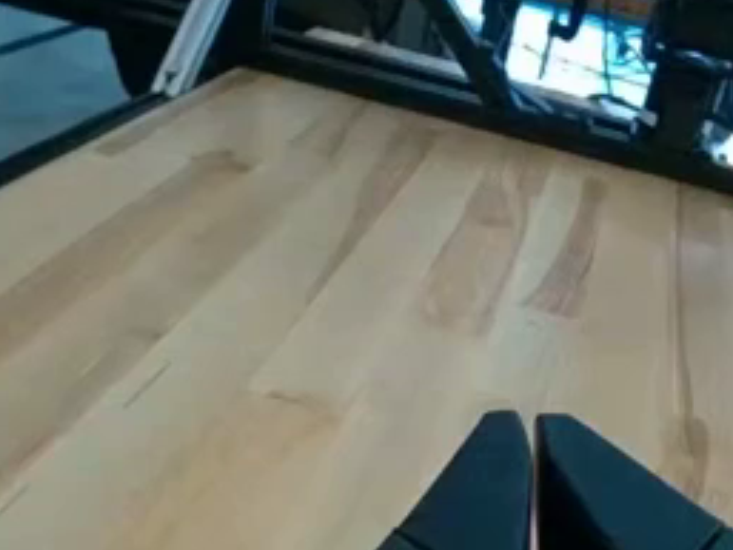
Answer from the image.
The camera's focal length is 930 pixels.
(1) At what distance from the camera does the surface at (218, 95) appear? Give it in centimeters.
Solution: about 71.9 cm
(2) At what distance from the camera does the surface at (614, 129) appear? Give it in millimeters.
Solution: about 743 mm
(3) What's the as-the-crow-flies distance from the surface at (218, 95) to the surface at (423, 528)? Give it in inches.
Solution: about 26.4 in
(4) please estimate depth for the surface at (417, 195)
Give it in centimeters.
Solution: about 60.5 cm
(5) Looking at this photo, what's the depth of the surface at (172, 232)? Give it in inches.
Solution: about 19.9 in
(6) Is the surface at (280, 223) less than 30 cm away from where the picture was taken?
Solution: nope
